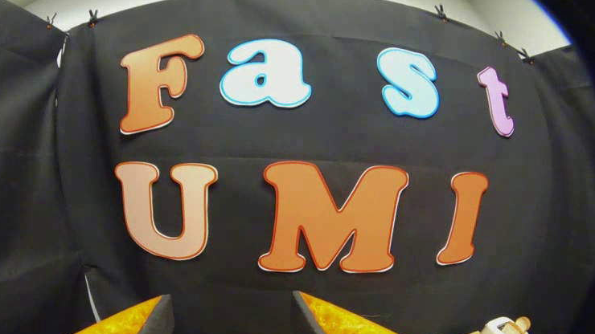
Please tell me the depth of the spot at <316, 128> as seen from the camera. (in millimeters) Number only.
623
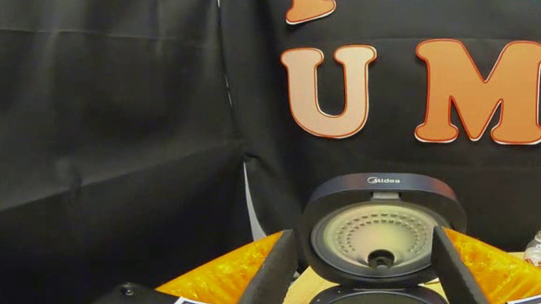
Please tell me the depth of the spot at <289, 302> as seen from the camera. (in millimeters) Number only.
621
